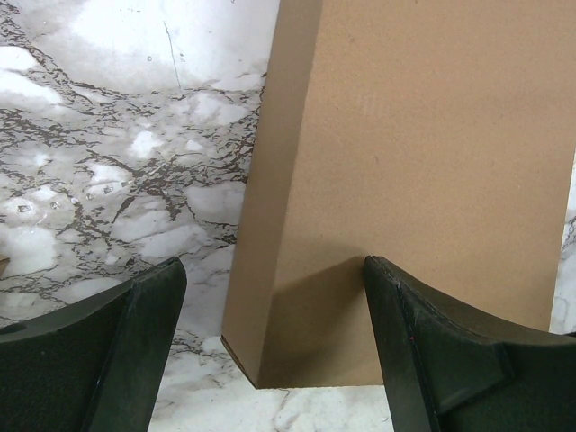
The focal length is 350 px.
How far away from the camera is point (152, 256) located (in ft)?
0.57

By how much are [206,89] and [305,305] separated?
12.0cm

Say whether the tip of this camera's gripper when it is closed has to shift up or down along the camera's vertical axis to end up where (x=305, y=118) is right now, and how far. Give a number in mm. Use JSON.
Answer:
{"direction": "up", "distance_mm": 58}

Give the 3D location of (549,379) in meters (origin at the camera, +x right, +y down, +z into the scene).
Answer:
(0.036, 0.022, 0.049)

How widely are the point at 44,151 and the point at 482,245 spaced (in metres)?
0.21

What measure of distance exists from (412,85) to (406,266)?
81 mm

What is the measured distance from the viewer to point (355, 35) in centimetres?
14.2

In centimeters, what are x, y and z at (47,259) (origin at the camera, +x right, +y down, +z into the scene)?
(-10.9, 1.7, 15.7)

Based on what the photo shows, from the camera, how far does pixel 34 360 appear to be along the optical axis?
61 millimetres

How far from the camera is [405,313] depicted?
0.329 feet

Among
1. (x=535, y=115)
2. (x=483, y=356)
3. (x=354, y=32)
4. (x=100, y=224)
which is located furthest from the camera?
(x=535, y=115)

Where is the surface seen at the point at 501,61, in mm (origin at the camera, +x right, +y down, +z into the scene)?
(104, -79, 173)

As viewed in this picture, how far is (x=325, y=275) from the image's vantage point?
0.15 m

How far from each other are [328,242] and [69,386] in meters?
0.10

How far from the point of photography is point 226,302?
0.619ft

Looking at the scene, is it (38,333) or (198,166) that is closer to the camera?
(38,333)

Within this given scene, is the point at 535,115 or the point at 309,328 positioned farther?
the point at 535,115

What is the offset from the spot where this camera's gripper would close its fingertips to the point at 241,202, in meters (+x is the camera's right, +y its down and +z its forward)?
(-0.020, -0.028, 0.043)

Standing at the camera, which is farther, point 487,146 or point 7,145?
point 487,146

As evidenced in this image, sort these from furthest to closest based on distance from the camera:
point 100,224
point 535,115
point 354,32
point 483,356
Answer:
point 535,115
point 100,224
point 354,32
point 483,356

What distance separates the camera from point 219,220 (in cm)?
18.7

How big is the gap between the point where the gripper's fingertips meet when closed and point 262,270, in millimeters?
6

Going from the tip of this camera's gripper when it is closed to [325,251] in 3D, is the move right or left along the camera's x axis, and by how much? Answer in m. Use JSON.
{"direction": "right", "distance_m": 0.021}

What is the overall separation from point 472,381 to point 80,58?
7.48 inches

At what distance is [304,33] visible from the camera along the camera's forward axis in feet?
0.49

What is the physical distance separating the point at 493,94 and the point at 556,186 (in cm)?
7.0

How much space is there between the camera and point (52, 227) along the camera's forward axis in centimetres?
15.7
